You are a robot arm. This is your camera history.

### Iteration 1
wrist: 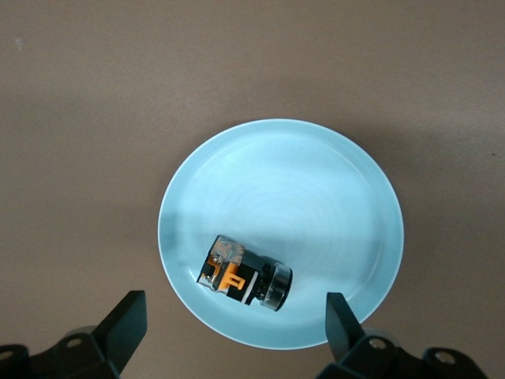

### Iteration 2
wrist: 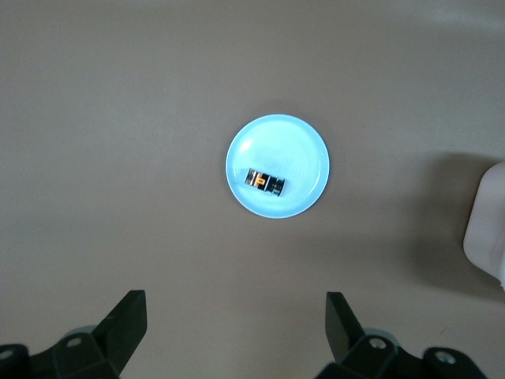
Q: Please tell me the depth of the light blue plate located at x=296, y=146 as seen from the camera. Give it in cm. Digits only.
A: 55.9
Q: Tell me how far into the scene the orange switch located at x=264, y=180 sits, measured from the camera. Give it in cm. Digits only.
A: 53.6
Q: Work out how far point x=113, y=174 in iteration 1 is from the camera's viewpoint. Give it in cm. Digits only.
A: 25.3
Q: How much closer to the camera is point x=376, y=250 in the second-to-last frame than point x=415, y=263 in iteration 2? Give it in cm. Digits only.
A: 33.9
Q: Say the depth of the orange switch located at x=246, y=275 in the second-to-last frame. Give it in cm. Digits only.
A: 22.3
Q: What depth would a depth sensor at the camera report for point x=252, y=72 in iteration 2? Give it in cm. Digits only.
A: 55.5
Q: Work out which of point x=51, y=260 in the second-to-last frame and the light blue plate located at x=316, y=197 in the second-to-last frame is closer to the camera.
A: light blue plate located at x=316, y=197 in the second-to-last frame
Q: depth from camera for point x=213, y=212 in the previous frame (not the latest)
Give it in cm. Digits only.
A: 24.8
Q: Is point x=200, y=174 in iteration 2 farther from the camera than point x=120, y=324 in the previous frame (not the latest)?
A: Yes
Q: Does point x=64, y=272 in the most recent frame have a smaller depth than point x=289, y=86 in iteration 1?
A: No
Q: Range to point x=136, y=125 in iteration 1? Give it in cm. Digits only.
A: 24.2
